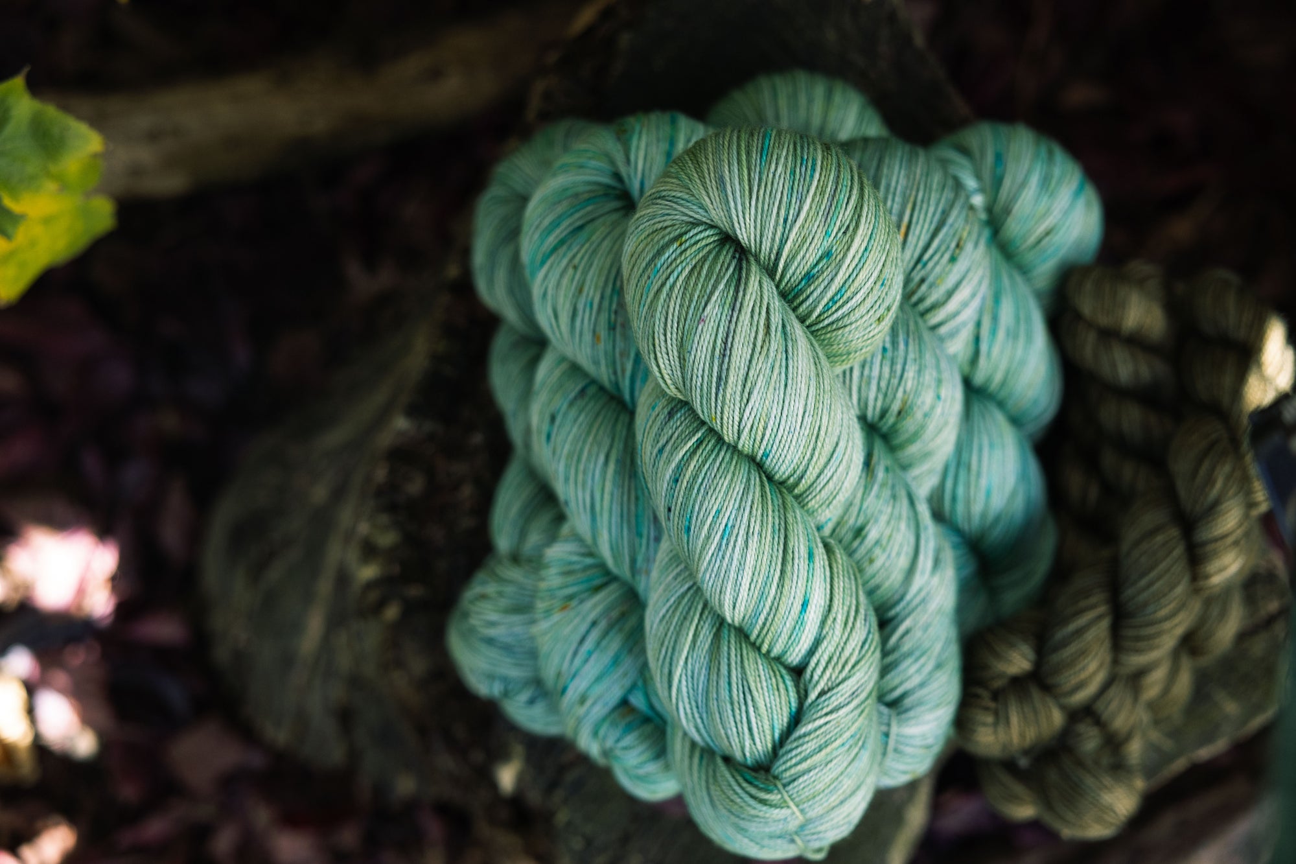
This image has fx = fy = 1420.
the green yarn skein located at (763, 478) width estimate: 70 mm
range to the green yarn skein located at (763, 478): 463 mm
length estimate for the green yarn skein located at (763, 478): 235 mm
